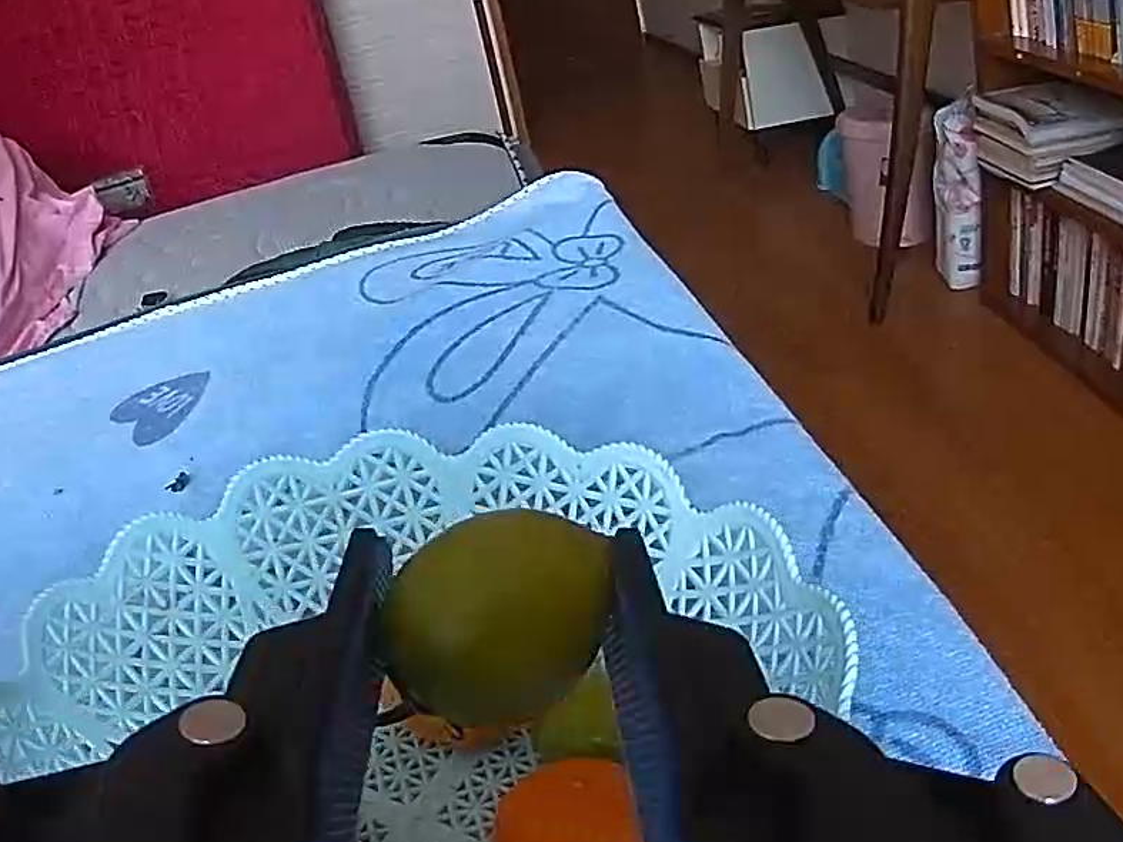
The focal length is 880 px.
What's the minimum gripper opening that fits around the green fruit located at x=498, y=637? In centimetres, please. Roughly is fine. about 3 centimetres
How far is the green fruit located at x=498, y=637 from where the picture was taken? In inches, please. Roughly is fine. about 4 inches
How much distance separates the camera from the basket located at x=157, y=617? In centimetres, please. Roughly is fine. about 24 centimetres
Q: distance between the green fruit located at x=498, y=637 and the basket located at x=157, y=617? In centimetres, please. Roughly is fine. about 18 centimetres
